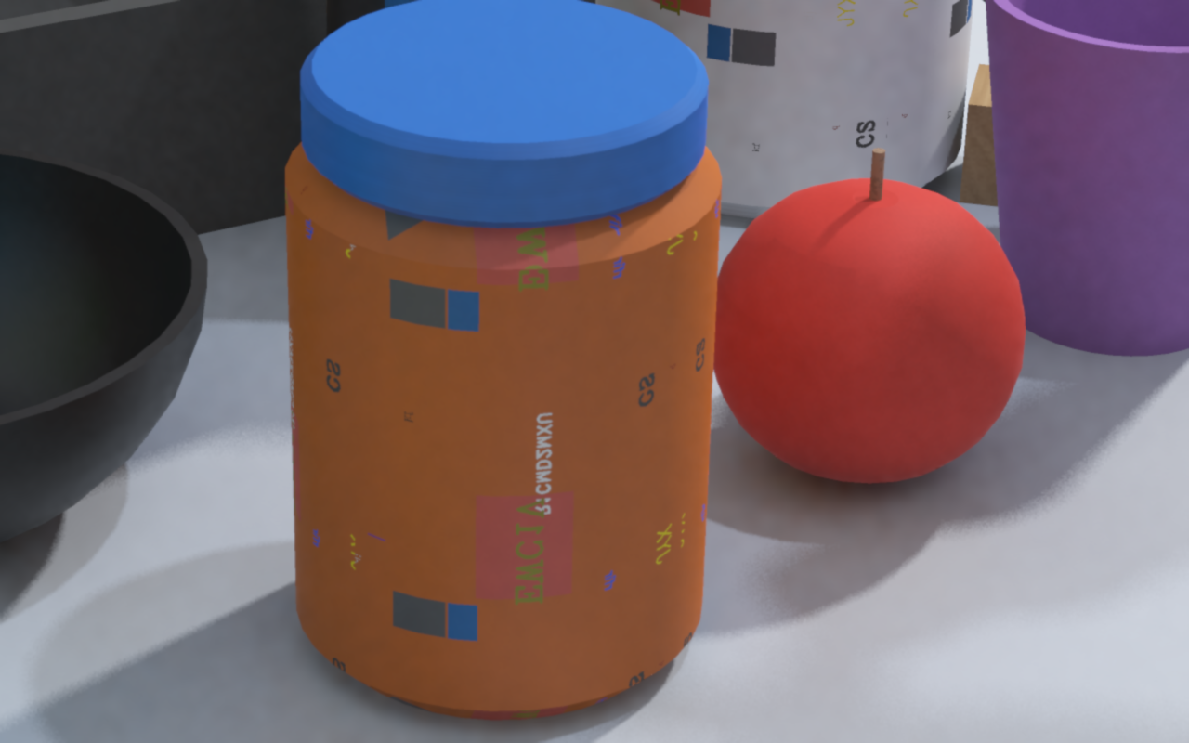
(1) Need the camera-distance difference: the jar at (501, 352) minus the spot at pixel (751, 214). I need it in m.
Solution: -0.223 metres
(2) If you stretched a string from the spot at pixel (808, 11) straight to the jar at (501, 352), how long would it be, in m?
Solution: 0.218 metres
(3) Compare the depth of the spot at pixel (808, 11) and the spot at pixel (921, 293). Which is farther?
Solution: The spot at pixel (808, 11)
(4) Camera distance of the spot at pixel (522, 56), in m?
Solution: 0.533 metres
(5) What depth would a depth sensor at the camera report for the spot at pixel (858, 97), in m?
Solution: 0.720 metres
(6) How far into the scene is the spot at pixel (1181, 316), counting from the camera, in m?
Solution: 0.678 metres
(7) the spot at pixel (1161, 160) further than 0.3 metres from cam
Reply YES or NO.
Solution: YES
